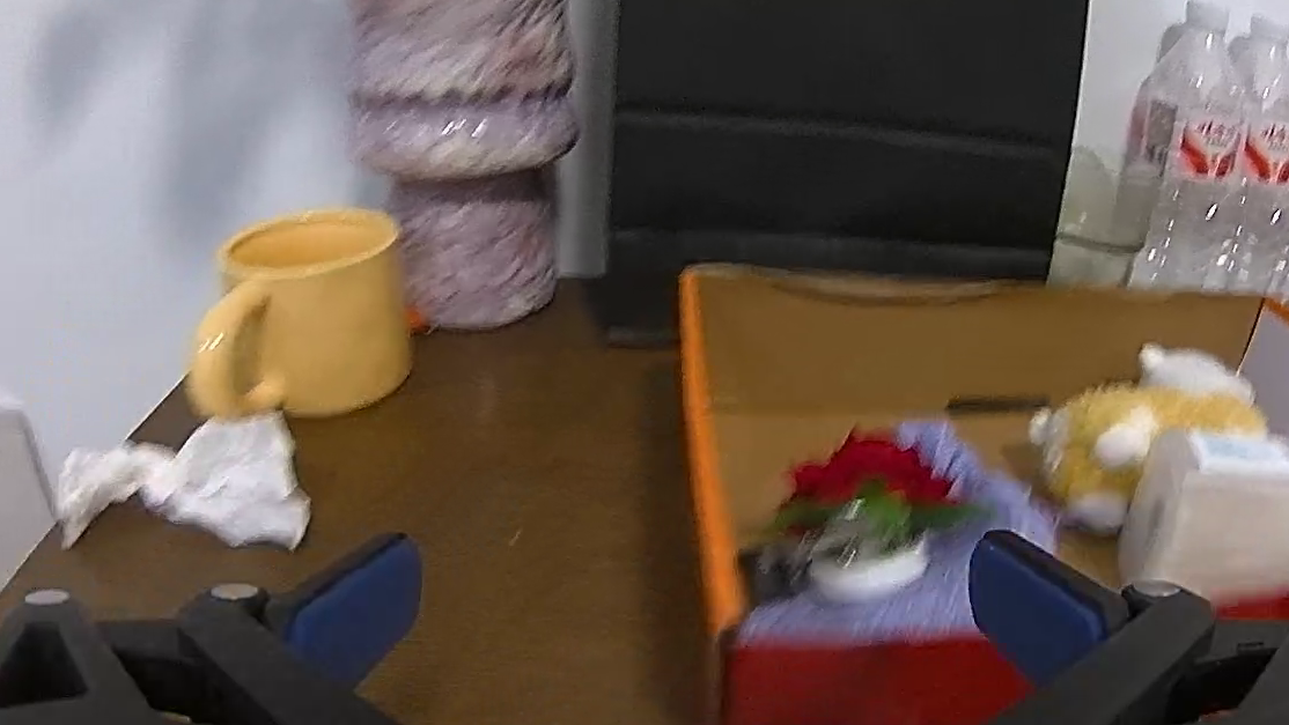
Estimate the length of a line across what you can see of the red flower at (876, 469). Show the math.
Actual size ≈ 4.6 cm
Edges: (794, 467), (933, 471)
Size in pixels = sqrt((933 - 794)^2 + (471 - 467)^2) = 139 px
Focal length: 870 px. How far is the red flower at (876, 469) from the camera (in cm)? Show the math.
Depth = focal length * actual size / size in pixels = 870 * 4.6 / 139 = 28.8 cm
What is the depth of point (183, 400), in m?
0.40
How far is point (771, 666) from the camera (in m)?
0.19
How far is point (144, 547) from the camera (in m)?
0.29
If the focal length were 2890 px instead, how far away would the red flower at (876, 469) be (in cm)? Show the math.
Depth = focal length * actual size / size in pixels = 2890 * 4.6 / 139 = 95.6 cm
